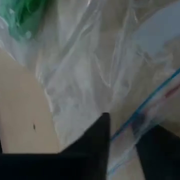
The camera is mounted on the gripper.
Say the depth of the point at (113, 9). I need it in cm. 11.7 cm
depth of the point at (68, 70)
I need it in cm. 14.7 cm
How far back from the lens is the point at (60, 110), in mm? 157 mm
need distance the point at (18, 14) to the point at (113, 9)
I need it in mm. 104 mm
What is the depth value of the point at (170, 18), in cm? 9.1 cm
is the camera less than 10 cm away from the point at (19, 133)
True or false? false
